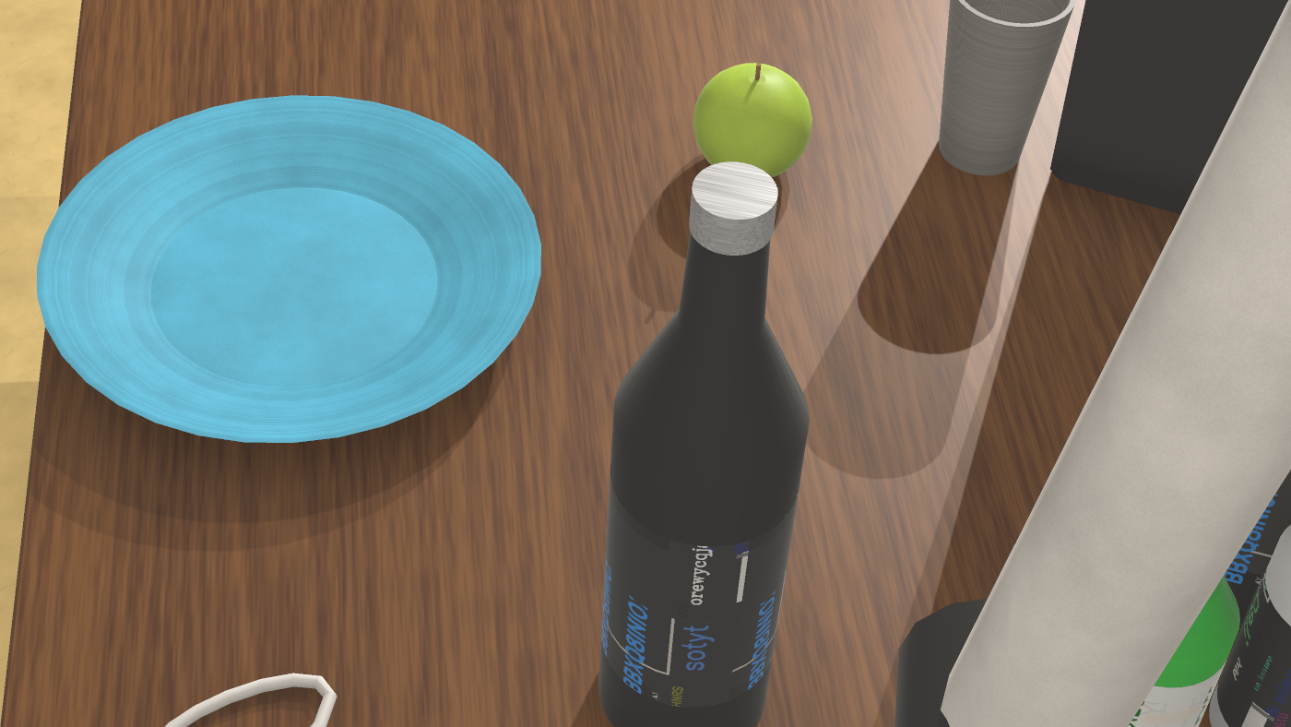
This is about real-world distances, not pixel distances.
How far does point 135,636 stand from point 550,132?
40.1 cm

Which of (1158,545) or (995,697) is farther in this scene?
(995,697)

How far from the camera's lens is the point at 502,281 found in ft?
3.618

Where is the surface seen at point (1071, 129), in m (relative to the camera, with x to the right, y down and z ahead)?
(0.234, -0.128, 1.161)

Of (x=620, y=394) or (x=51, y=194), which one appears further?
(x=51, y=194)

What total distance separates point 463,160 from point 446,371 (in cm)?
15.6

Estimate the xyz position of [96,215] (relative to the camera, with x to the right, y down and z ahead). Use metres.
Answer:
(-0.291, -0.079, 1.121)

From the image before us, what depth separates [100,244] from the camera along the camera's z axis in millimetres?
1111

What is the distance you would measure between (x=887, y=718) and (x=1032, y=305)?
0.930 ft

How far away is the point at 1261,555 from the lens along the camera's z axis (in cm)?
93.6

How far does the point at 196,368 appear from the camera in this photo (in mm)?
1066

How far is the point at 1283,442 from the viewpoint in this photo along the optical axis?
0.584m

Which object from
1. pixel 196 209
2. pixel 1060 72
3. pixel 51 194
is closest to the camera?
pixel 196 209

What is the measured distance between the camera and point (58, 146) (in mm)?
2448

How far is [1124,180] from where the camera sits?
118.1 cm

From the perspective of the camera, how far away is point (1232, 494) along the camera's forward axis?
597 mm

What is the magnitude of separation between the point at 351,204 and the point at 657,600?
1.287 ft
